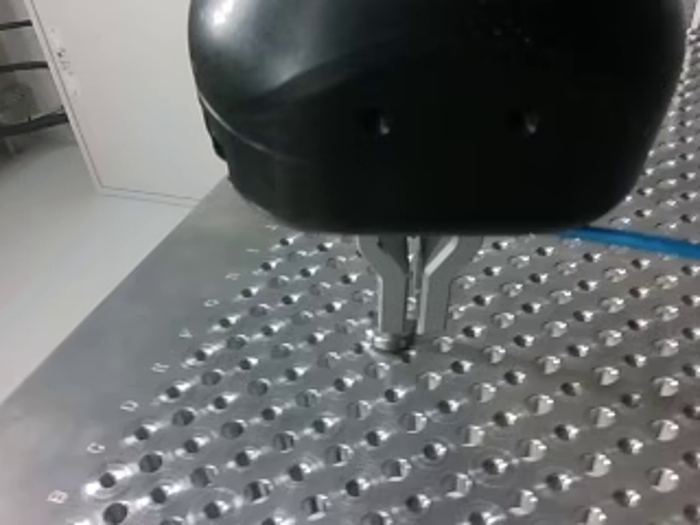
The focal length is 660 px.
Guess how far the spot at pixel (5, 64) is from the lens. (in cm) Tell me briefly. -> Close to 185.1 centimeters.
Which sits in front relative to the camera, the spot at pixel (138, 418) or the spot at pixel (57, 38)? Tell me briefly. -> The spot at pixel (138, 418) is nearer the lens.
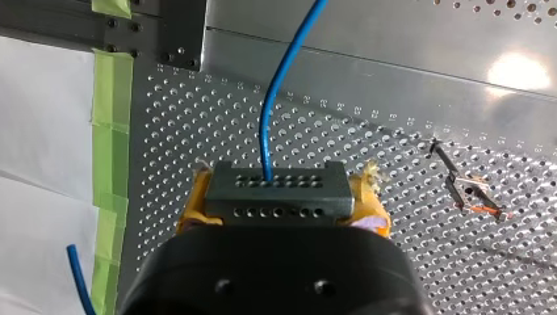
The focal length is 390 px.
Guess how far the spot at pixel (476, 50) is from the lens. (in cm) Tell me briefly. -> Close to 41.1 centimeters.
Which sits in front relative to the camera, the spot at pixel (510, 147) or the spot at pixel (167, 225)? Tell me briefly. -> The spot at pixel (510, 147) is nearer the lens.
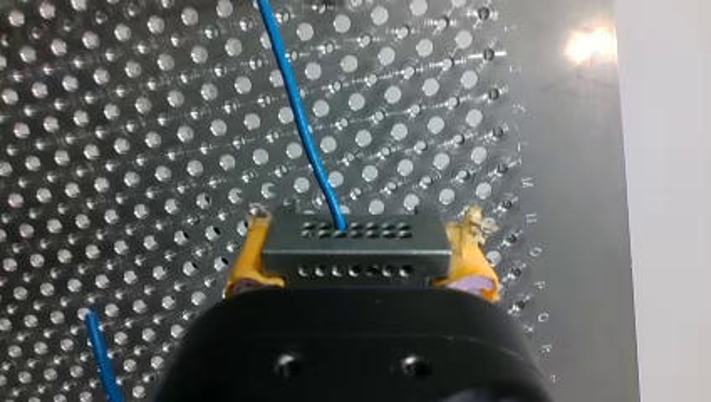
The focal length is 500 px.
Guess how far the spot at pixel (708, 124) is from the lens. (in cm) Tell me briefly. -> Close to 27.2 centimeters.
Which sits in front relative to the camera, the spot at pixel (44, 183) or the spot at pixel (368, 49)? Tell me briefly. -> The spot at pixel (368, 49) is nearer the lens.
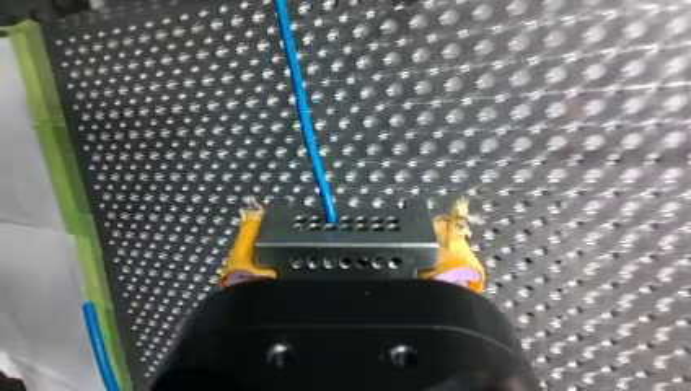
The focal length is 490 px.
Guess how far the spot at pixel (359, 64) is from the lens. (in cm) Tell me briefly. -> Close to 33.4 centimeters.
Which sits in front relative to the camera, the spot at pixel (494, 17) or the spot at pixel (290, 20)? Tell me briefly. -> The spot at pixel (494, 17) is nearer the lens.
